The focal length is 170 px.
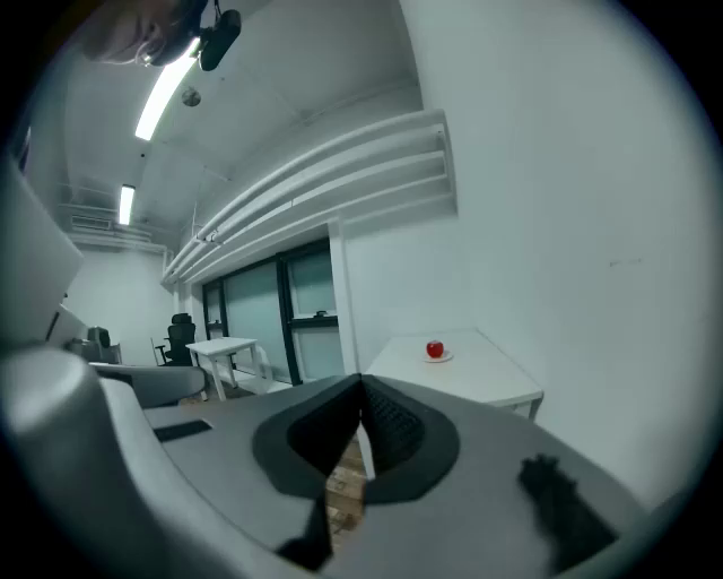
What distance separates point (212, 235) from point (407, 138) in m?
2.32

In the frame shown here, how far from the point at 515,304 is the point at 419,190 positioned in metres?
1.12

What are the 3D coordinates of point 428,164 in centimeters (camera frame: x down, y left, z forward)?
(-98.8, -50.9, 113.1)

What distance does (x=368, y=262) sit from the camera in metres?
1.36

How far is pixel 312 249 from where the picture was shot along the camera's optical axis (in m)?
1.83

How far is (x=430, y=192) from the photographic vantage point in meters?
1.19

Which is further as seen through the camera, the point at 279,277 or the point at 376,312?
the point at 279,277

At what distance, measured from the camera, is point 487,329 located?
32.75 inches

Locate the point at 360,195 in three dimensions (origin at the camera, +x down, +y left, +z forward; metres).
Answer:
(-0.835, 0.033, 1.404)

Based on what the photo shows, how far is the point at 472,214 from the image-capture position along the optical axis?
0.82 m

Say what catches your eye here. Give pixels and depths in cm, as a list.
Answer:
- apple (435, 350): 71.2 cm

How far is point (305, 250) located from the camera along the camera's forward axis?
1.86 m

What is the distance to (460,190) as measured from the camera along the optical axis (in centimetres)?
92.5

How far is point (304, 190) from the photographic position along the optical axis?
4.088 ft

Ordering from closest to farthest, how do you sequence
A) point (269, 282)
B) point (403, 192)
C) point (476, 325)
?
1. point (476, 325)
2. point (403, 192)
3. point (269, 282)

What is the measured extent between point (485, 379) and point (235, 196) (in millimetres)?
3134

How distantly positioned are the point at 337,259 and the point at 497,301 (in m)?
1.16

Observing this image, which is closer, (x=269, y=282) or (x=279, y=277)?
(x=279, y=277)
